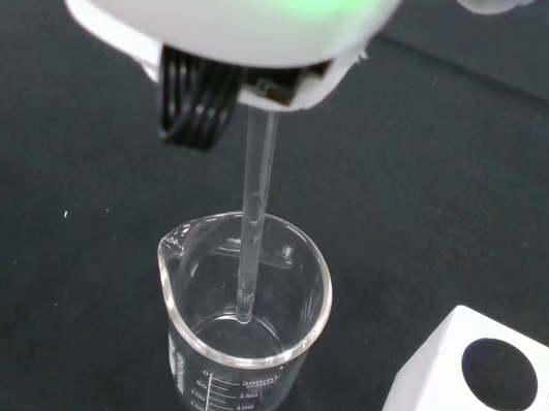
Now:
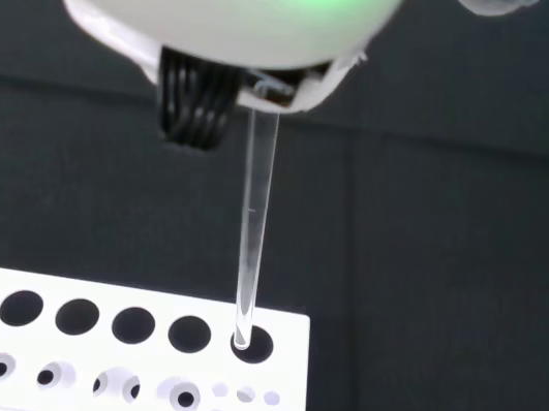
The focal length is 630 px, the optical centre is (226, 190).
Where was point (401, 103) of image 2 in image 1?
out of view
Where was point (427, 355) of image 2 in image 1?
out of view
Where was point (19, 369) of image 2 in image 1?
out of view
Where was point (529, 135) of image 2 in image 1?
out of view
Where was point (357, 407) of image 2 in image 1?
out of view
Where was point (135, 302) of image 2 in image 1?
out of view
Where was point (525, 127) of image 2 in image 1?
out of view
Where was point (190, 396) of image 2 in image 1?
out of view
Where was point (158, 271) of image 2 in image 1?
out of view
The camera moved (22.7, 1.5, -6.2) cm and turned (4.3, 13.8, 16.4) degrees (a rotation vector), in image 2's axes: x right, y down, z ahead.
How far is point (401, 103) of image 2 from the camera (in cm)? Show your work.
Match in image 1: out of view, so can't triangulate
Estimated depth ≈ 57.7 cm
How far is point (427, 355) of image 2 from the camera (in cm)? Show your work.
Match in image 1: out of view, so can't triangulate
Estimated depth ≈ 41.9 cm
